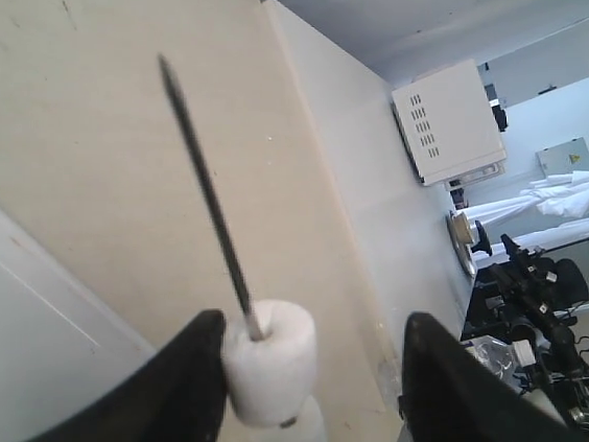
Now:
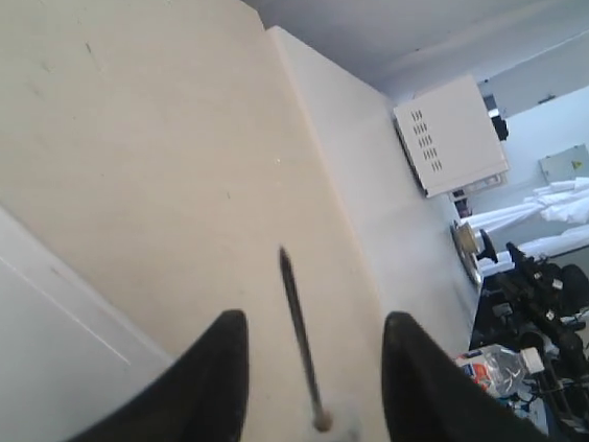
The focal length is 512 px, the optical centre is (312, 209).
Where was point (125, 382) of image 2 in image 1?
[93, 367]
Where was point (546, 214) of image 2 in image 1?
[542, 207]
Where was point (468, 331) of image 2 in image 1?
[460, 323]
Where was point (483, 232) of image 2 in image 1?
[478, 224]
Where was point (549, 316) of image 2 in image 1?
[542, 309]
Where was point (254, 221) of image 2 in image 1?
[242, 200]
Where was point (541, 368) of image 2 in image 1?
[532, 361]
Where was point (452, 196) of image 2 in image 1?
[448, 186]
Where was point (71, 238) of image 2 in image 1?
[37, 209]
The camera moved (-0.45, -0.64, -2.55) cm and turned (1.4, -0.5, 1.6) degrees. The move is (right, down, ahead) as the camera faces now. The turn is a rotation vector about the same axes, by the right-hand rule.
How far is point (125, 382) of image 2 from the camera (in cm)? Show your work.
Same point in image 1: (93, 367)
Lens distortion: small
Corrected for the turn = (93, 367) rotated by (-1.4, 0.5, -1.6) degrees = (101, 386)
Parallax in x = 101 − 125 = -24 px
Pixels from centre = 101 − 312 = -211 px
Depth = (focal length × move right − pixels from centre × move ahead) / parallax = (512 × (-0.45) − (-211) × (-2.55)) / (-24) = (-230.4 − 538.05) / (-24) = -768.45 / (-24) = 32.0 cm
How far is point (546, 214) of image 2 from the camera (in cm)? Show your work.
Same point in image 1: (542, 207)
Lens distortion: small
Corrected for the turn = (542, 207) rotated by (-1.4, 0.5, -1.6) degrees = (547, 213)
Parallax in x = 547 − 546 = 1 px, too small to triangulate
Depth ≈ 351.5 cm
